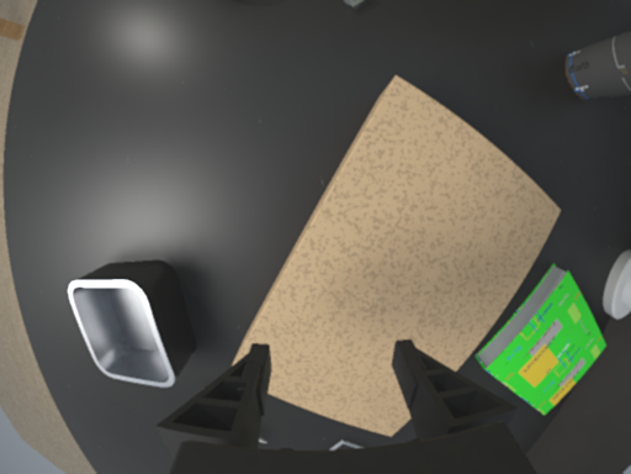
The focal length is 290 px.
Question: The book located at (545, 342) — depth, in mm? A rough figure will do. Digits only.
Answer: 211

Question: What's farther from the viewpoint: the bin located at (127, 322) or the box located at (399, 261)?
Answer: bin

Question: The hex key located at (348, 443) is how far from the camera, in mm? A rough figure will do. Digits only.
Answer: 270

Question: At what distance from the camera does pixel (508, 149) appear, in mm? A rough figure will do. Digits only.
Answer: 196

